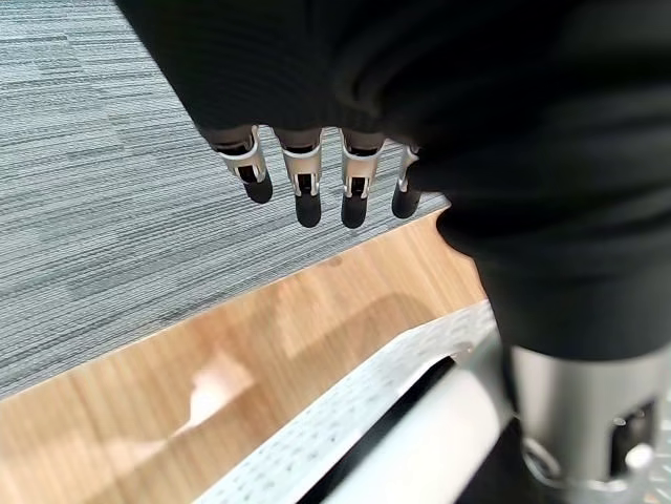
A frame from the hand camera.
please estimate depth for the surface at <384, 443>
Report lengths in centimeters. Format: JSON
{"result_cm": 7.1}
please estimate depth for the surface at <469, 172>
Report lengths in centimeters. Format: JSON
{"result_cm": 5.0}
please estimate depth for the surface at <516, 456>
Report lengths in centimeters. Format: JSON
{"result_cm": 7.5}
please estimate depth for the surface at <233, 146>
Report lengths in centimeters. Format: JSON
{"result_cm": 10.3}
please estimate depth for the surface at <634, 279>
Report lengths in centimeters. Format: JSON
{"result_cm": 4.3}
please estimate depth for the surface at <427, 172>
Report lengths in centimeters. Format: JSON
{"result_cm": 5.7}
